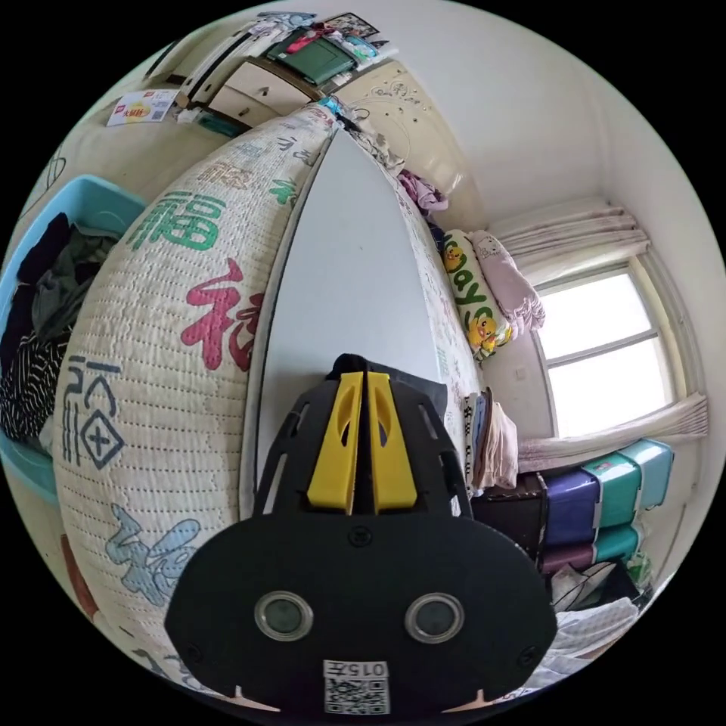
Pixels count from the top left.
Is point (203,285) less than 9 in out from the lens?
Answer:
yes
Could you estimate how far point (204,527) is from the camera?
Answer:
4 in
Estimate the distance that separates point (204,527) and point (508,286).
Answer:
60 in
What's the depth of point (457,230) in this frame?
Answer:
55 in
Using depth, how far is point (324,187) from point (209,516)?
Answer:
20 in
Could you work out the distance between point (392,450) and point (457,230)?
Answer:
75 in
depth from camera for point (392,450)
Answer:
3 in
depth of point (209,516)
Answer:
4 in
